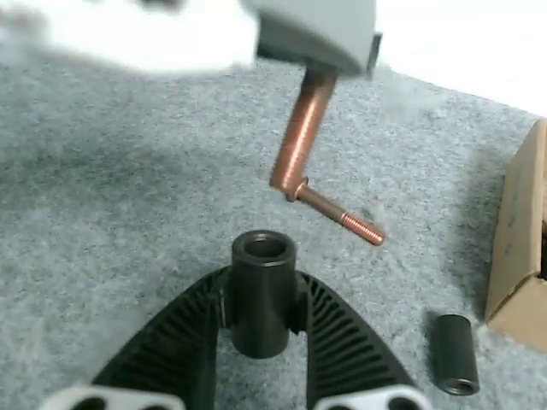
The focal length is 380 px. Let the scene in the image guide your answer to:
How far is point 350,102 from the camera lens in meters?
0.37

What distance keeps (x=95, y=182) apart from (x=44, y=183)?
32 mm

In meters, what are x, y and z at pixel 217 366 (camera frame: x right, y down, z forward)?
(-0.031, 0.075, 0.181)

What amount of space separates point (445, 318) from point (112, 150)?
25.0cm

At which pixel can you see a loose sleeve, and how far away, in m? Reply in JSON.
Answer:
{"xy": [453, 352], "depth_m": 0.184}

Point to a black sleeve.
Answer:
(263,257)

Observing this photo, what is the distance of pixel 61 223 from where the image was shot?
23.4 cm

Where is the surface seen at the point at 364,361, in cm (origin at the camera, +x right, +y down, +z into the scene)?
(1.8, 3.5, 8.6)

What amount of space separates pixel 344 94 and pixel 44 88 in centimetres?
27.5

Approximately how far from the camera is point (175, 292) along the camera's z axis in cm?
20.7

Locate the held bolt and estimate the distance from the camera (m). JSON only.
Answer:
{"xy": [299, 128], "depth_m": 0.105}

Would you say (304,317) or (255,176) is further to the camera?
(255,176)

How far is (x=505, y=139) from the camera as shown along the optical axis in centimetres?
34.7

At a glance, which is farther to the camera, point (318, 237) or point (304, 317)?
point (318, 237)

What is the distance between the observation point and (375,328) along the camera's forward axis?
203 millimetres

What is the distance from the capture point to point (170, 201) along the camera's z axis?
256 mm

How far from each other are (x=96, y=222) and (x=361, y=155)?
200 millimetres

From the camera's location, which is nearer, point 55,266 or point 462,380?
point 462,380

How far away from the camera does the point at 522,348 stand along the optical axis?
202 millimetres

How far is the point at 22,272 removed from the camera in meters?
0.21
